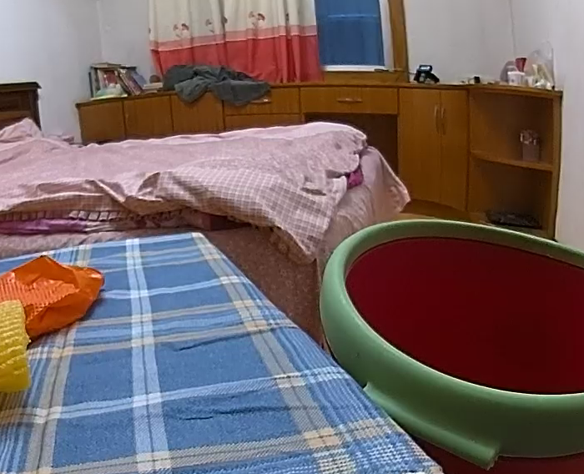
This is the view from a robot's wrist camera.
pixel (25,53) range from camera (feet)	9.9
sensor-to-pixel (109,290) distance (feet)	1.2
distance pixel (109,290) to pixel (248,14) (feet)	11.4
